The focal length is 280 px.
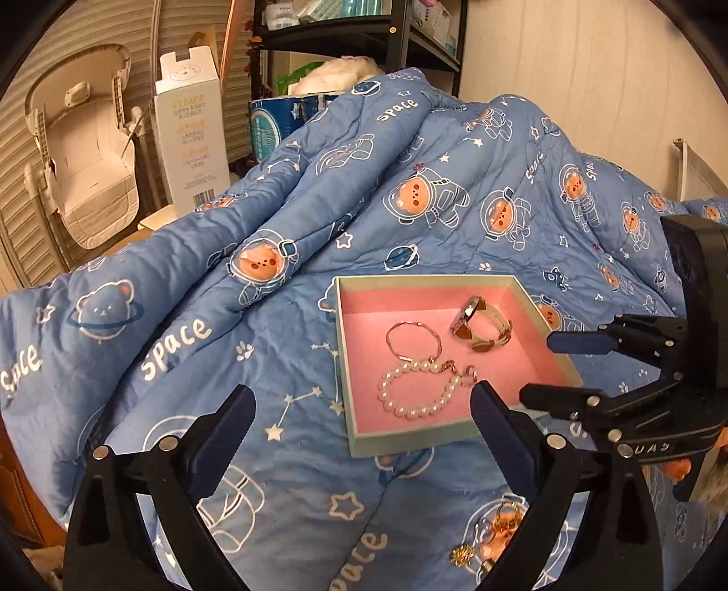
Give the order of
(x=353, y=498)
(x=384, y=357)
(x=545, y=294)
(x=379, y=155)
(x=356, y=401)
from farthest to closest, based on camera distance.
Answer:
(x=545, y=294), (x=379, y=155), (x=384, y=357), (x=356, y=401), (x=353, y=498)

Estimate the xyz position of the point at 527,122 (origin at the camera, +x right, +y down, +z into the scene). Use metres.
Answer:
(0.262, -0.295, 0.316)

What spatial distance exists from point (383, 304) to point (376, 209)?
0.409ft

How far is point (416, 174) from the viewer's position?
323mm

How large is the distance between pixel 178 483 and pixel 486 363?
26.3 cm

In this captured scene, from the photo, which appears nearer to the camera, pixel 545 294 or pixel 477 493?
pixel 477 493

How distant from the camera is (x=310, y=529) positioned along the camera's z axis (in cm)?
13.4

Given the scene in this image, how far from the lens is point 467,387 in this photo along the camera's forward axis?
0.230 metres

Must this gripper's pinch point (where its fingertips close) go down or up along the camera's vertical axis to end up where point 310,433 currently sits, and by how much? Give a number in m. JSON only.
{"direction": "down", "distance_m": 0.058}

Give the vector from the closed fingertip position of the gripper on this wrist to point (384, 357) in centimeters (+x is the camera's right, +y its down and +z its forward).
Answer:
(1.9, 1.2, 11.9)

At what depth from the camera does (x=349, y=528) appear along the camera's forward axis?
13.9 centimetres

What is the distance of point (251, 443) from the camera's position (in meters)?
0.170

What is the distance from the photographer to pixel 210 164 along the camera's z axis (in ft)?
1.273

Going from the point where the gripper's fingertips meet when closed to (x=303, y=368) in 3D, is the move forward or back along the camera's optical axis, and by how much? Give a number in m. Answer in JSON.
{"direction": "forward", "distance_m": 0.096}

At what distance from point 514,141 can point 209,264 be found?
426mm

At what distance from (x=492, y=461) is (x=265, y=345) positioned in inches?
8.55

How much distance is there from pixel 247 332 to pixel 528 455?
9.52 inches

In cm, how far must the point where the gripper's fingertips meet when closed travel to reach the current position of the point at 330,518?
10.7

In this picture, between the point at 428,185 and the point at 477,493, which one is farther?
the point at 428,185

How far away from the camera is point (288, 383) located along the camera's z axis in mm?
213

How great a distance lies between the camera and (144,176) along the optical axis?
74.2cm

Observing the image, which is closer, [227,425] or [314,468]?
[227,425]

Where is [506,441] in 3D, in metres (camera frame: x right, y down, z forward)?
(0.046, 0.043, 0.073)

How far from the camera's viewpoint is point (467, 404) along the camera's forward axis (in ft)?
0.714

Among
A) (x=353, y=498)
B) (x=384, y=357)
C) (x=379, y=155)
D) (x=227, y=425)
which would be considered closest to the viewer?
(x=227, y=425)

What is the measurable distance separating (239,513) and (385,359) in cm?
17.7

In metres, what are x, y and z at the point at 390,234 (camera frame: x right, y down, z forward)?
(0.033, -0.088, 0.334)
